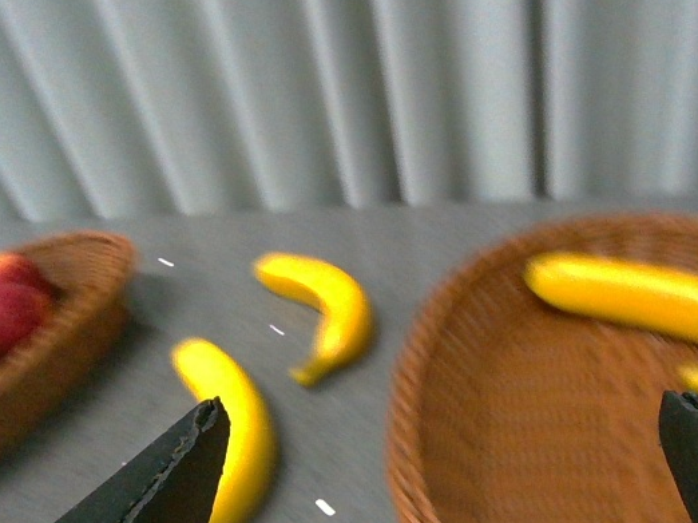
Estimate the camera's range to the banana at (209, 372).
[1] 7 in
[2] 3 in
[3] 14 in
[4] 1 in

3

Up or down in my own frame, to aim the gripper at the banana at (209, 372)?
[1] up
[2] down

2

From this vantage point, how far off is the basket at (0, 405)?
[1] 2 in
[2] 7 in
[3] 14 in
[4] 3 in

3

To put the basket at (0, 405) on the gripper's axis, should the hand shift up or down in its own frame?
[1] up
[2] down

2

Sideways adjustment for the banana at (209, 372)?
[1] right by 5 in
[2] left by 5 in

2

